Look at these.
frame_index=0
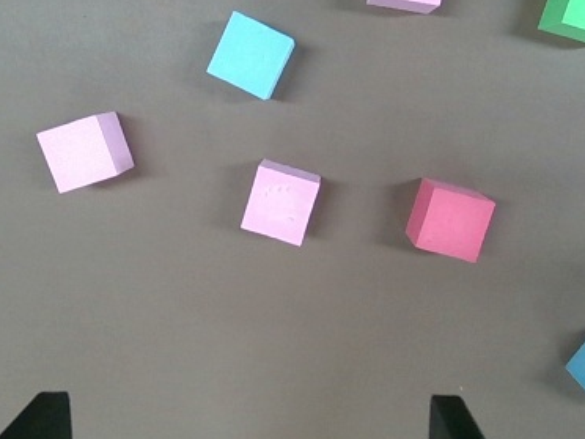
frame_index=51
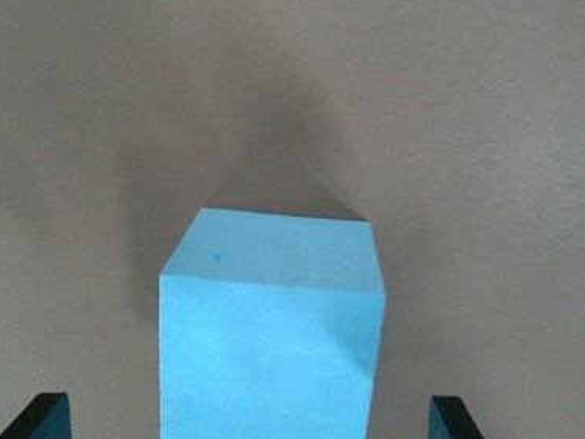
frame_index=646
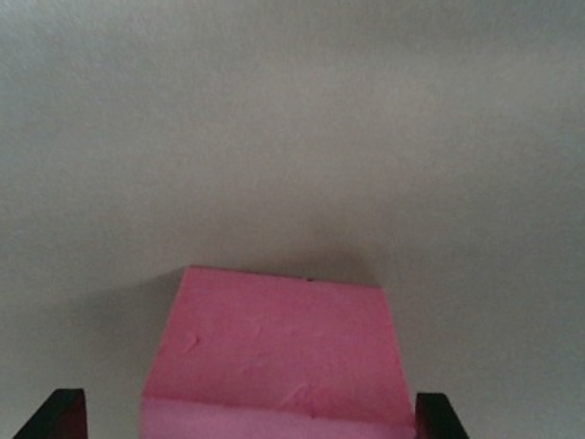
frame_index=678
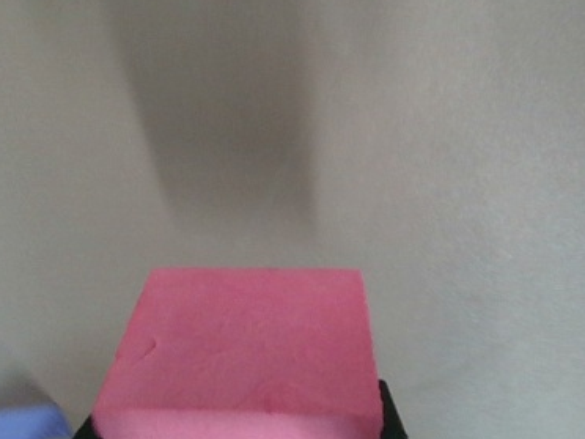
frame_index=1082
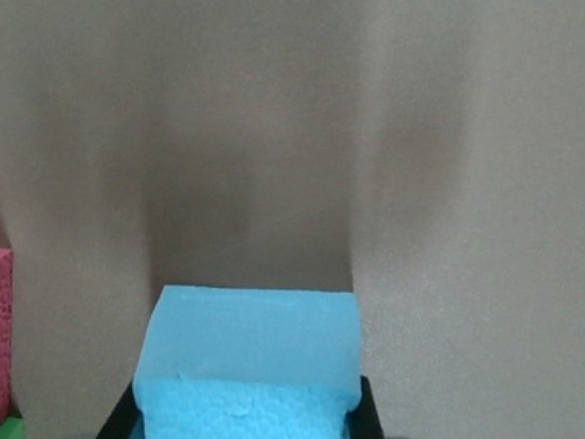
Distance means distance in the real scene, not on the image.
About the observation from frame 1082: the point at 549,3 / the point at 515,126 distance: 0.035 m.
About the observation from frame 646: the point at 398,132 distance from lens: 0.166 m.
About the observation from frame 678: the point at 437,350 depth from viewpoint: 0.274 m.
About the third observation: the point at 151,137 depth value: 0.169 m.
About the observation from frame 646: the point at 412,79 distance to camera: 0.160 m.
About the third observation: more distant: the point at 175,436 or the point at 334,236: The point at 334,236.
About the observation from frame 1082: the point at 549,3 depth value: 0.167 m.
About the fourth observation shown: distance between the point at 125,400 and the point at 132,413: 0.003 m.
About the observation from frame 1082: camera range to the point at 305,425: 0.138 m.
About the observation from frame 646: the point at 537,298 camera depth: 0.185 m.
